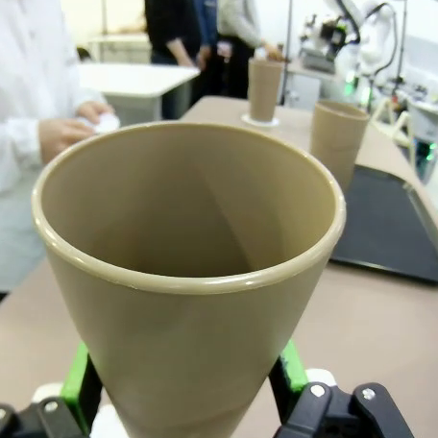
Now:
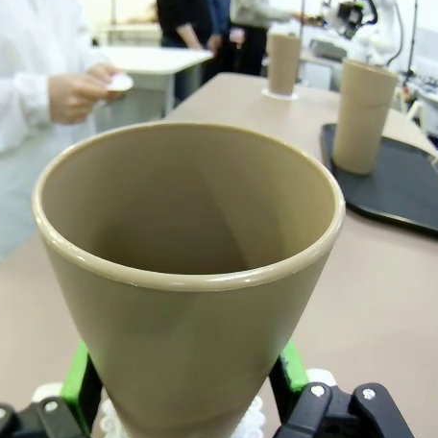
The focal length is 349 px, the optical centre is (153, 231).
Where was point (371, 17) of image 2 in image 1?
[354, 36]
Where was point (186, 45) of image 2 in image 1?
[176, 60]
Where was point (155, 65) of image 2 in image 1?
[142, 88]
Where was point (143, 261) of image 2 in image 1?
hidden
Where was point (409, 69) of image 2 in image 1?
[399, 76]
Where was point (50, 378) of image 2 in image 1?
hidden
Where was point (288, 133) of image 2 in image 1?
hidden
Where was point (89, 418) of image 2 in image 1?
on the gripper
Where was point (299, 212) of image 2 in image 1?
on the gripper
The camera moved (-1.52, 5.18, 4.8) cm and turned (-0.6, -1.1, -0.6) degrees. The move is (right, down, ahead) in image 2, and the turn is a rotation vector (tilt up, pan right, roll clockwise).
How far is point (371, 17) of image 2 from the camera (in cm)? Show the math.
Match in image 1: (354, 36)
Lens distortion: too large to triangulate
Depth by eye: about 72.7 cm
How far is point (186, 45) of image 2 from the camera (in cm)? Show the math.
Match in image 1: (176, 60)
Lens distortion: too large to triangulate
Depth by eye: about 172.8 cm
